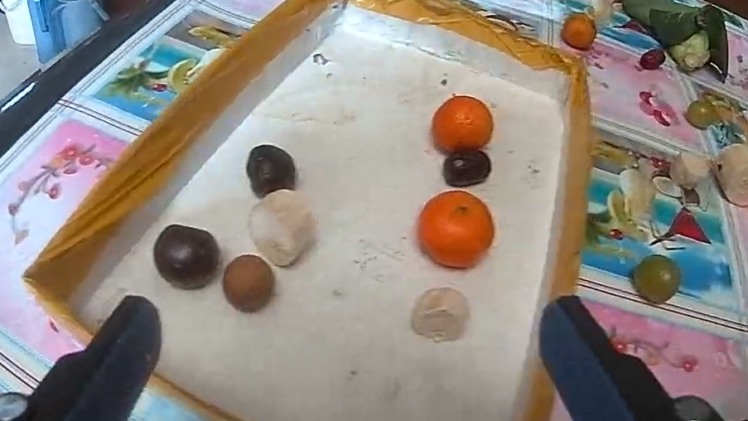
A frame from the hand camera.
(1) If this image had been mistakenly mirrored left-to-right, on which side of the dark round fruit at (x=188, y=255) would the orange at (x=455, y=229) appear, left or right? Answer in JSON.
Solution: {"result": "left"}
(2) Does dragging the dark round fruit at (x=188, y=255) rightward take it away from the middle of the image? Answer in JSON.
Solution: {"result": "no"}
